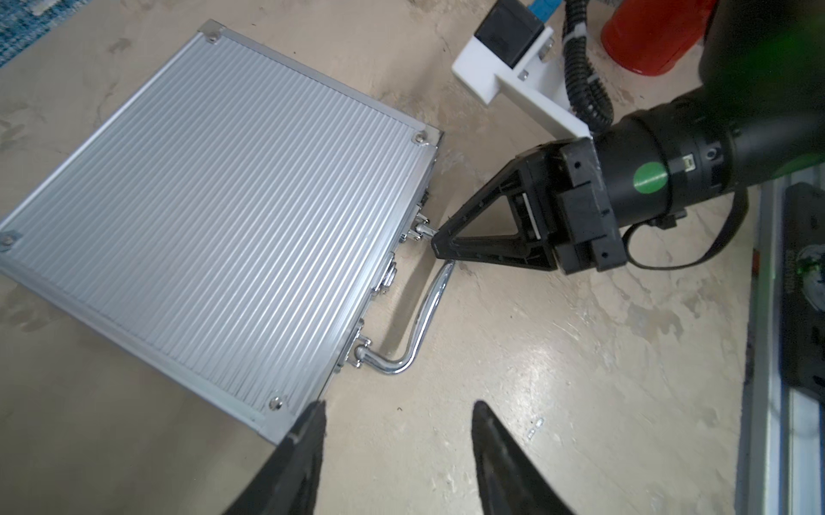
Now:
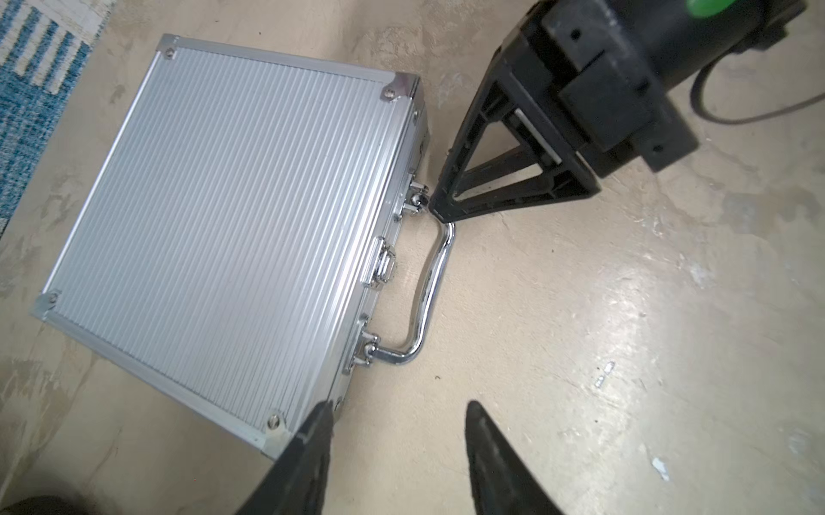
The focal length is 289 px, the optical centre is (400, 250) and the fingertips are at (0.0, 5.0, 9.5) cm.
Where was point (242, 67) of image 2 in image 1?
[288, 77]
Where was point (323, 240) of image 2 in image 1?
[347, 242]
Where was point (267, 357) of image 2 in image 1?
[273, 340]
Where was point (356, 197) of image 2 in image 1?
[382, 213]
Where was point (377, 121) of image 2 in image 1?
[407, 157]
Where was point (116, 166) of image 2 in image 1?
[128, 122]
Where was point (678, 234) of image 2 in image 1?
[598, 325]
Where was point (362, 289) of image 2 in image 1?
[368, 295]
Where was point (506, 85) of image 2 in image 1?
[523, 176]
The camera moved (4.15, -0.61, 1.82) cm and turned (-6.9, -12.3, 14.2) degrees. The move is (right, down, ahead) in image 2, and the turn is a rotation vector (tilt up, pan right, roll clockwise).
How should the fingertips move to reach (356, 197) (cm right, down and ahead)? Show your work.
In image 1: (382, 213)
Lens distortion: small
Without the rotation = (382, 213) rotated by (6.9, 12.3, -14.2) degrees = (431, 175)
Parallax in x = 431 - 356 = 75 px
Pixels from centre = 431 - 400 = 31 px
Depth = (focal length × move right - pixels from centre × move ahead) / parallax = (289 × 4.15 - 31 × 1.82) / 75 = (1199.35 - 56.42) / 75 = 1142.93 / 75 = 15.2 cm
Right of the camera ≈ -2.3 cm
Down from the camera ≈ -2.6 cm
From the fingertips = (right, down, depth) - fingertips = (-2.3, -2.6, 15.2) - (0.0, 5.0, 9.5) = (-2.3, -7.6, 5.7) cm
Between the fingers? no
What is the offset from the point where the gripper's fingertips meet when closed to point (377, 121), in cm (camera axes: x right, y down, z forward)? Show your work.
In image 1: (407, 157)
Lens distortion: small
Without the rotation = (407, 157) rotated by (6.9, 12.3, -14.2) degrees = (442, 108)
Parallax in x = 442 - 377 = 65 px
Pixels from centre = 442 - 400 = 42 px
Depth = (focal length × move right - pixels from centre × move ahead) / parallax = (289 × 4.15 - 42 × 1.82) / 65 = (1199.35 - 76.44) / 65 = 1122.91 / 65 = 17.3 cm
Right of the camera ≈ -1.3 cm
Down from the camera ≈ -7.2 cm
From the fingertips = (right, down, depth) - fingertips = (-1.3, -7.2, 17.3) - (0.0, 5.0, 9.5) = (-1.3, -12.2, 7.8) cm
Between the fingers? no
